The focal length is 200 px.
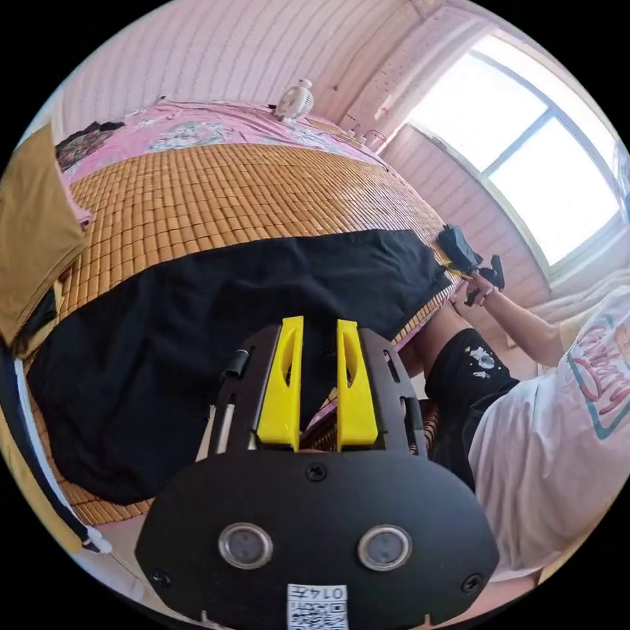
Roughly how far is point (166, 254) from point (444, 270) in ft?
2.691

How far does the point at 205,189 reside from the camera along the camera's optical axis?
0.362m

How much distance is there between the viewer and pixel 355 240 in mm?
468

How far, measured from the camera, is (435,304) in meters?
0.510

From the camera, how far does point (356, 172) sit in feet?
2.419

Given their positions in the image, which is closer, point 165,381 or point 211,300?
point 165,381

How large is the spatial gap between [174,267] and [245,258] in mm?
121

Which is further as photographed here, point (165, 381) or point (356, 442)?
point (165, 381)

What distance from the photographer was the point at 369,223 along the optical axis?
0.547 meters

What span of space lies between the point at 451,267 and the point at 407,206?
0.372m

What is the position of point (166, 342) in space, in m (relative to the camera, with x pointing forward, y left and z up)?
(0.206, 0.190, -0.034)

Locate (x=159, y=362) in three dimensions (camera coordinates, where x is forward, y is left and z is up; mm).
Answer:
(191, 191, -57)

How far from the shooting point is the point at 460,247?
0.682m

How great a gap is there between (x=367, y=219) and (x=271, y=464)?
637 mm

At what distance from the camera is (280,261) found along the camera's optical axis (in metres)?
0.342

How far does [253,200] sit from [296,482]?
504 mm

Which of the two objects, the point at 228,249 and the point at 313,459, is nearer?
the point at 313,459

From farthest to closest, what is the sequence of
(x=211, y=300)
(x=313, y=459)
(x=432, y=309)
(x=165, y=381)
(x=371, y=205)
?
(x=371, y=205)
(x=432, y=309)
(x=211, y=300)
(x=165, y=381)
(x=313, y=459)

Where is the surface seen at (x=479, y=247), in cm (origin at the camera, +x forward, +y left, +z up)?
(119.3, -133.8, 56.3)

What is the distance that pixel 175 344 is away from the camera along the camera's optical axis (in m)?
0.212

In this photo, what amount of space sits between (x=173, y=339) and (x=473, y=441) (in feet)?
1.576

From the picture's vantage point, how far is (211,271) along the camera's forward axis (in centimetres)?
28.5

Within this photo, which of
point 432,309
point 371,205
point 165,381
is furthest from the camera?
point 371,205
